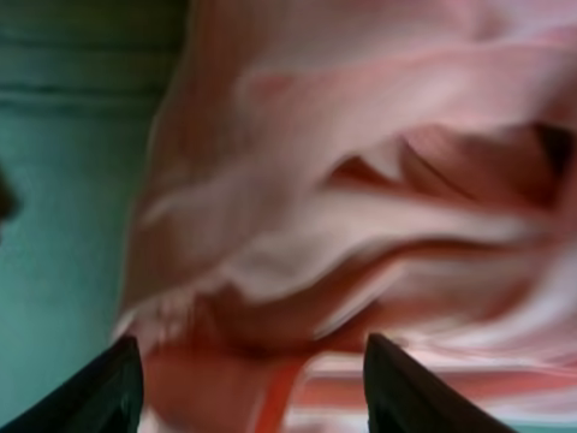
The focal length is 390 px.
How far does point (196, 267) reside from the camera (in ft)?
0.31

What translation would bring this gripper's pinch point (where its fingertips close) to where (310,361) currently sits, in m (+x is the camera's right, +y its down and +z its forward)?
(0.016, 0.010, 0.025)

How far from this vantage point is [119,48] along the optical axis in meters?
0.06

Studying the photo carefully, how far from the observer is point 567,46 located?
0.240 ft

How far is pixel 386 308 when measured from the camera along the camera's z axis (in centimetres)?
11.0

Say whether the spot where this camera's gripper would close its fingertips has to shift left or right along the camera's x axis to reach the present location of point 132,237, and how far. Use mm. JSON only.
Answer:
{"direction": "left", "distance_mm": 27}

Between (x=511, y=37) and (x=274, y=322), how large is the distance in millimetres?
85

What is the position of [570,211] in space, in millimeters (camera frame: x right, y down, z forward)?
(65, -1, 95)

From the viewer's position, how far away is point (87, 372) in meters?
0.07

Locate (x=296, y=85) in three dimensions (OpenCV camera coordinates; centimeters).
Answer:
(0.1, -2.3, 7.0)

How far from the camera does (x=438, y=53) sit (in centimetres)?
7.0

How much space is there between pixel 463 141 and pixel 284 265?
0.05m

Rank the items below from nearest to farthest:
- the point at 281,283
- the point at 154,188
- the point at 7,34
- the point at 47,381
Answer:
1. the point at 7,34
2. the point at 154,188
3. the point at 281,283
4. the point at 47,381

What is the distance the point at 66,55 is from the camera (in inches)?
2.38

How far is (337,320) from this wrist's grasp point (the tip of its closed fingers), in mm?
28

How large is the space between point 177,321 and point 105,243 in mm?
31

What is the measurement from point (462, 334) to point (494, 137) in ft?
0.19

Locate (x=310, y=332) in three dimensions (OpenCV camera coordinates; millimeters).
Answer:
(6, 33, 113)

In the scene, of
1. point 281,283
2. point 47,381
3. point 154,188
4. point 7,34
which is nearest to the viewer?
point 7,34

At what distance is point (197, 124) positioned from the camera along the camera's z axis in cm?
7.1

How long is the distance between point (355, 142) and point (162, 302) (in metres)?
0.06

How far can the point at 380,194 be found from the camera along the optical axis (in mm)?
88

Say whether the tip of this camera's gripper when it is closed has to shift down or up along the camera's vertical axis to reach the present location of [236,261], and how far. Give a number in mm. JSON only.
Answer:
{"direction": "up", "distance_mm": 23}

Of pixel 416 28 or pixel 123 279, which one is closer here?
pixel 416 28

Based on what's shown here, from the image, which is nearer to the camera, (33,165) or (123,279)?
(33,165)

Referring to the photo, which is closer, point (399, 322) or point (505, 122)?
point (505, 122)

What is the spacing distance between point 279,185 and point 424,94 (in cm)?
3.3
